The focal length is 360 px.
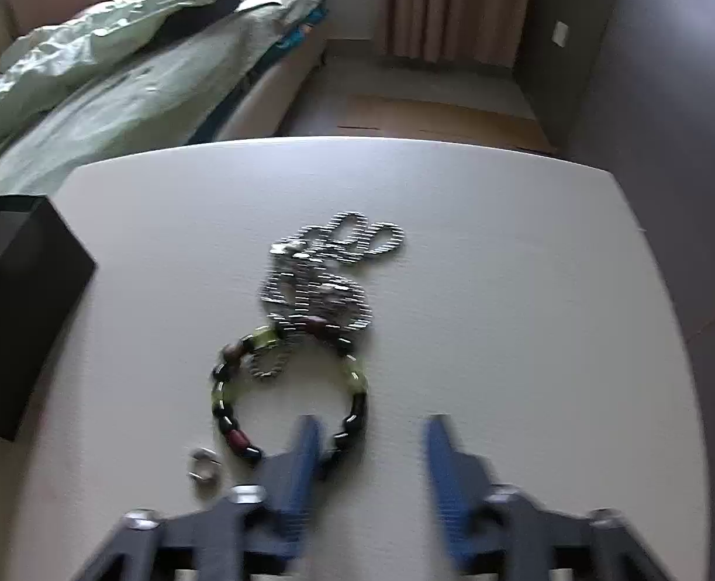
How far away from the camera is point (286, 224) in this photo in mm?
176

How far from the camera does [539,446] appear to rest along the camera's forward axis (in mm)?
111

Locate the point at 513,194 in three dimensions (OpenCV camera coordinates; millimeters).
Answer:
(87, -56, 186)

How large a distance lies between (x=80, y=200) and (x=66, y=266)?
0.102m

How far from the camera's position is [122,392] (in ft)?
0.420

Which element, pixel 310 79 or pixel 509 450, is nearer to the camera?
pixel 509 450

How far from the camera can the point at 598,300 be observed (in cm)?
14.5

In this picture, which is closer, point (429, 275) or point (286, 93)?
point (429, 275)

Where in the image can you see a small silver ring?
(202,463)

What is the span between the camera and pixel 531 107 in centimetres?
114.5

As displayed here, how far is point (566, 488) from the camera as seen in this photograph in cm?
10.0

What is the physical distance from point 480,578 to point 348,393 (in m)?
0.084

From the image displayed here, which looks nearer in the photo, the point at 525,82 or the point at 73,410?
the point at 73,410

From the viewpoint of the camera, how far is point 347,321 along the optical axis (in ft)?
0.463

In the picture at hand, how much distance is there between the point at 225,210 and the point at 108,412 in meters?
0.119

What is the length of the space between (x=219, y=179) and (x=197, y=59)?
0.403 m

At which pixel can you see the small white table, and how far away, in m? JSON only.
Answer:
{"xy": [483, 285], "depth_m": 0.152}

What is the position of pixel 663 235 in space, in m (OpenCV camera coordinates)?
(0.551, -0.124, 0.475)

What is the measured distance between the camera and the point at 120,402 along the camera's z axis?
0.125 metres
